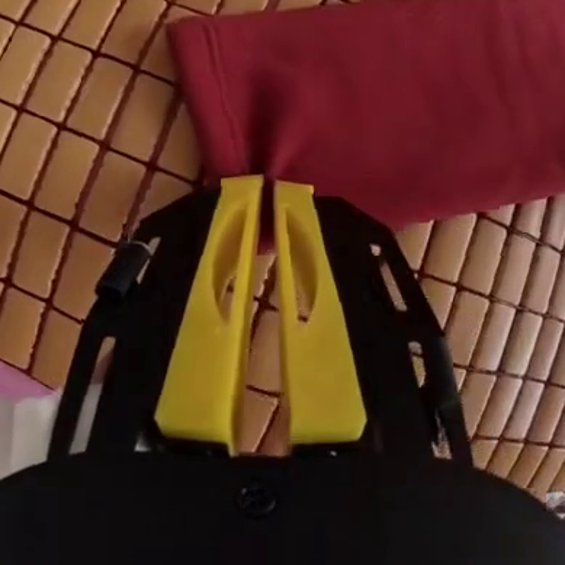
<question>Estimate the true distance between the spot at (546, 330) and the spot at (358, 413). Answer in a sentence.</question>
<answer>The segment joining the spot at (546, 330) and the spot at (358, 413) has a length of 21.0 cm.</answer>
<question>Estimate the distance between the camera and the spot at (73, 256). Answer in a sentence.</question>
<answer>From the lens, the spot at (73, 256) is about 17.5 cm away.</answer>
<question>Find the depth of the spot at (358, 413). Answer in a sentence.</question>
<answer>From where the picture was taken, the spot at (358, 413) is about 7.0 cm away.</answer>
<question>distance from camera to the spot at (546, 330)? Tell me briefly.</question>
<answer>The spot at (546, 330) sits 22.1 cm from the camera.</answer>
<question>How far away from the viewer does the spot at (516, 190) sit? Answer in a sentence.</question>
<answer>Along the camera's viewing axis, the spot at (516, 190) is 20.0 cm out.</answer>
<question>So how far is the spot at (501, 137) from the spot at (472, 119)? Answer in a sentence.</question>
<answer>The spot at (472, 119) lies at a distance from the spot at (501, 137) of about 2.1 cm.</answer>
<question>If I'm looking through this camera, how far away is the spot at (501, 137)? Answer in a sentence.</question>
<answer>The spot at (501, 137) has a depth from the camera of 18.8 cm.</answer>
